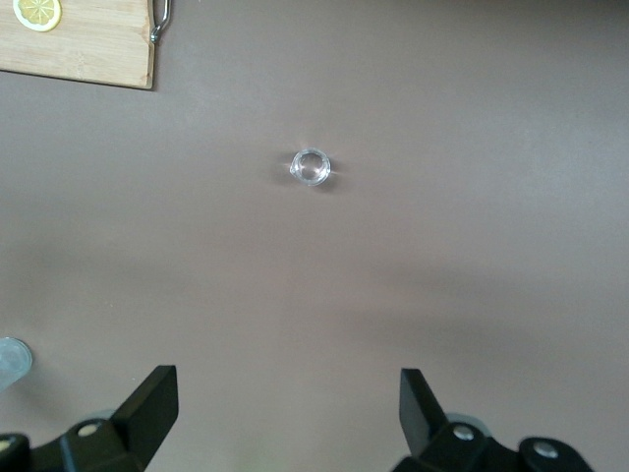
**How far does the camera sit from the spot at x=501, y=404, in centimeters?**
About 61.1 cm.

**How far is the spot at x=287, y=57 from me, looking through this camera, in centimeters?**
It's 52.0 cm away.

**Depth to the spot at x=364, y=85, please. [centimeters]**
Estimated at 52.4 cm.

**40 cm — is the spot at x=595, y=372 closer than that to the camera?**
no

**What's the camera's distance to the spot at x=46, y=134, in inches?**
Around 21.6 in.

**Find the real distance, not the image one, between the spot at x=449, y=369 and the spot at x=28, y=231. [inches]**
About 27.1 in, straight-line.

